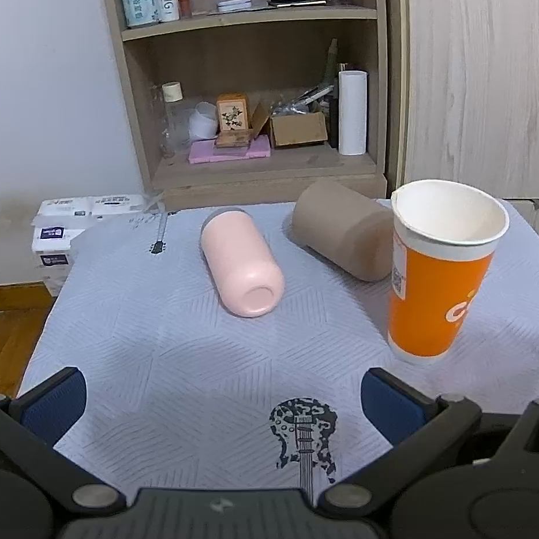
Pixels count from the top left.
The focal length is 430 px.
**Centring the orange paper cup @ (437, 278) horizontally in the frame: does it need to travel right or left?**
left

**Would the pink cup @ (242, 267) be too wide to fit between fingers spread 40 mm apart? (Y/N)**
Y

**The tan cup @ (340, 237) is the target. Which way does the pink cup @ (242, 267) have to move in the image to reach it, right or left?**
right

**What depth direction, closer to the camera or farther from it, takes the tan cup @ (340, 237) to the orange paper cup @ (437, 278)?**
closer

